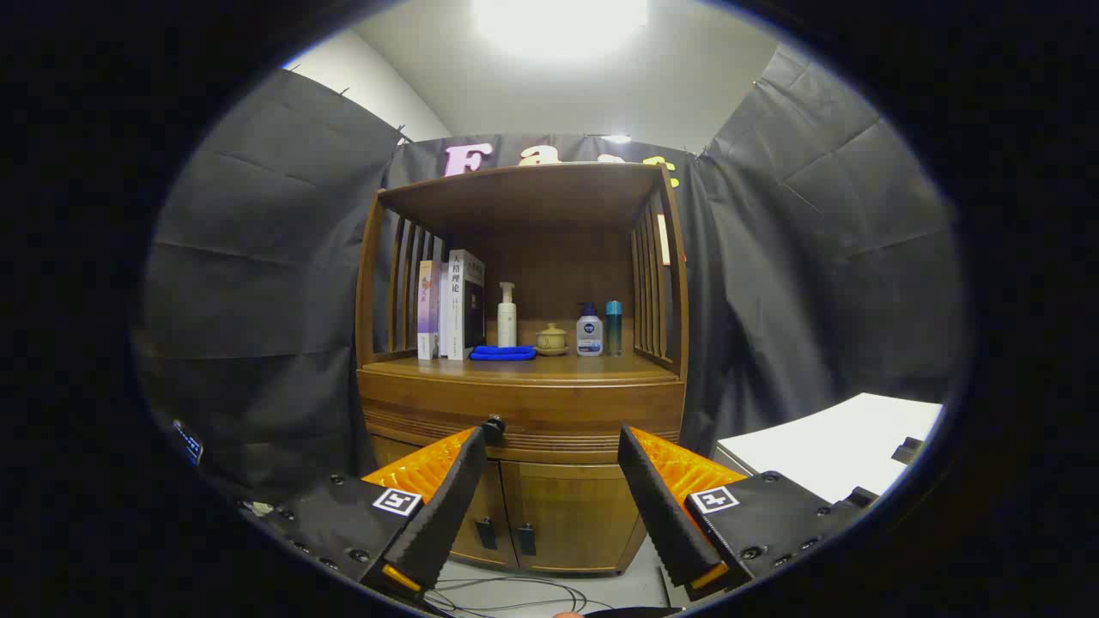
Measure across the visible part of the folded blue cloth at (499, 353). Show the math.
Real size ≈ 14.3 cm
Endpoints: (470, 354), (535, 353)
Apparent size = sqrt((535 - 470)^2 + (354 - 353)^2) = 65 px
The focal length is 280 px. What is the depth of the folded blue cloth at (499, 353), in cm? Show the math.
Distance = focal length * real size / apparent size = 280 * 14.3 / 65 = 61.6 cm
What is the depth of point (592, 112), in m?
2.074
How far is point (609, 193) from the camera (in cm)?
50.1
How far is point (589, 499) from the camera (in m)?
0.381
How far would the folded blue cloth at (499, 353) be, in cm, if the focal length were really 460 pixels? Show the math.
Distance = focal length * real size / apparent size = 460 * 14.3 / 65 = 101.2 cm
